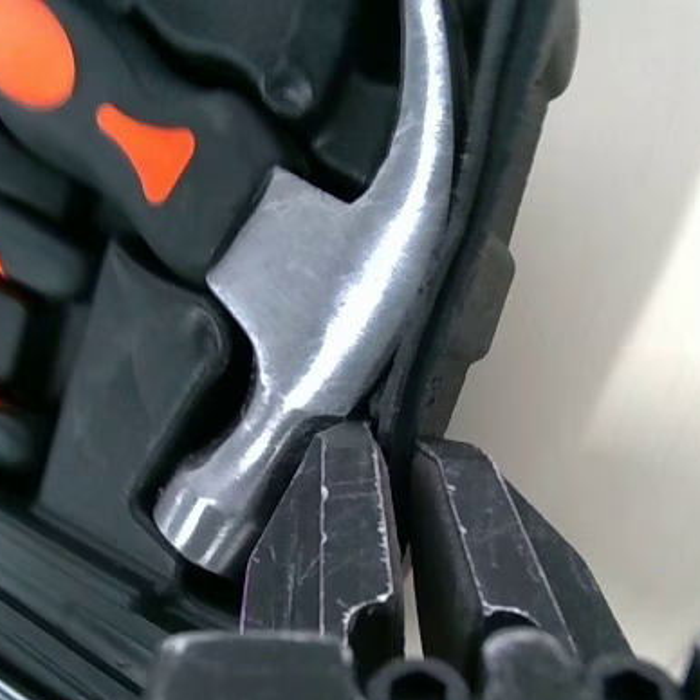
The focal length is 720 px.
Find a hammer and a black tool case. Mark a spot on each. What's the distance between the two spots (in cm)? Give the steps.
Hammer: pixel (322, 275), depth: about 10.5 cm
Black tool case: pixel (62, 581), depth: about 14.0 cm
Difference across the image: about 7.4 cm
Depth difference = 14.0 - 10.5 = 3.5 cm
Straight-line distance = sqrt(difference across the image^2 + depth difference^2) = sqrt(7.4^2 + 3.5^2) = 8.2 cm
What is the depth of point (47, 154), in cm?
13.1
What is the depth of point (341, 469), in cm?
8.5
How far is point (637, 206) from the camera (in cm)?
13.4
